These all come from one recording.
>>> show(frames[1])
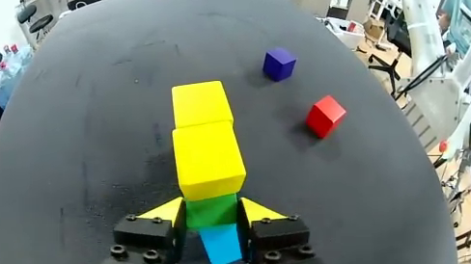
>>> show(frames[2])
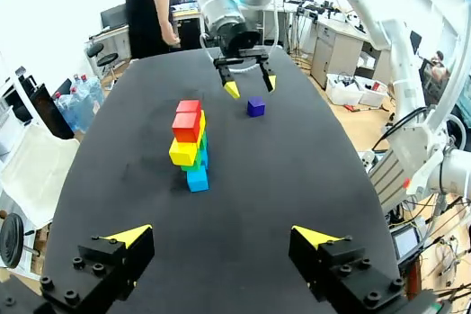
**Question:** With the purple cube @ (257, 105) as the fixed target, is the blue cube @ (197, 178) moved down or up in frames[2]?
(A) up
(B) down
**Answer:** (A)

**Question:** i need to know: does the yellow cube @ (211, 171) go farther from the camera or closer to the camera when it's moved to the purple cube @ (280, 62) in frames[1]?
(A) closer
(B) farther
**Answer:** (B)

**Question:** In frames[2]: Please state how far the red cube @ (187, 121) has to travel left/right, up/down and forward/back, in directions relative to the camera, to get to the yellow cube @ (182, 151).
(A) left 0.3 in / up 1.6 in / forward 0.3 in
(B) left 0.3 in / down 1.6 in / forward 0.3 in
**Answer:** (B)

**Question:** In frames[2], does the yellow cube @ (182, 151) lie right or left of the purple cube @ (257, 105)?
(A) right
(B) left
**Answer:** (B)

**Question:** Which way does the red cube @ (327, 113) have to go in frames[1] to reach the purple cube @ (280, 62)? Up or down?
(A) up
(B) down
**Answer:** (A)

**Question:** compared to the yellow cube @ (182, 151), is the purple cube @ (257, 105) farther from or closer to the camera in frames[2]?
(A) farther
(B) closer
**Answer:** (A)

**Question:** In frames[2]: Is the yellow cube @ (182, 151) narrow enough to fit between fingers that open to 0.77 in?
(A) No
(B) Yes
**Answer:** (A)

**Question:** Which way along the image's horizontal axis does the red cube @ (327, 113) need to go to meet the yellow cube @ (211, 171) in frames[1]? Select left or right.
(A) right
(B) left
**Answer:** (B)

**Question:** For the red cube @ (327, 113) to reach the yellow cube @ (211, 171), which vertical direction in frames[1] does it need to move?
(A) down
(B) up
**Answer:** (A)

